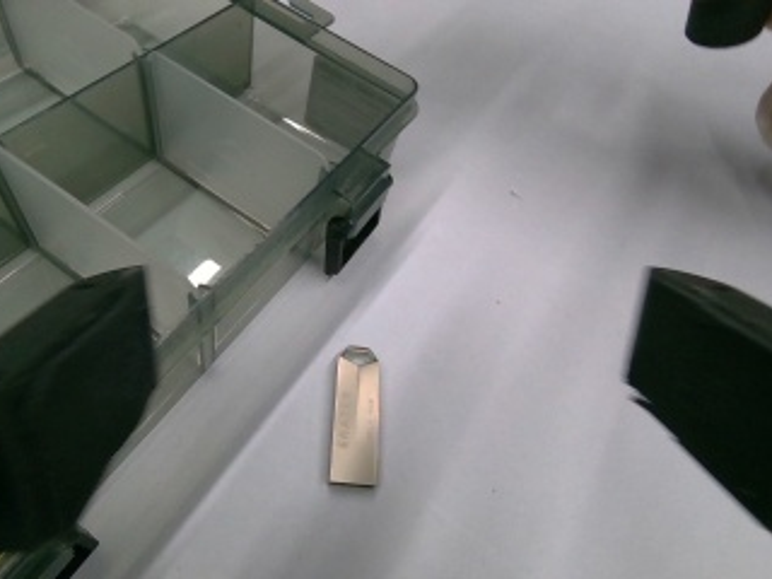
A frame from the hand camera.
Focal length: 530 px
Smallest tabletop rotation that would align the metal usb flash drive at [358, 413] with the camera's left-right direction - 90 degrees
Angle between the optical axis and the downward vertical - 35 degrees
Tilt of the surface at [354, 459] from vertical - 86 degrees
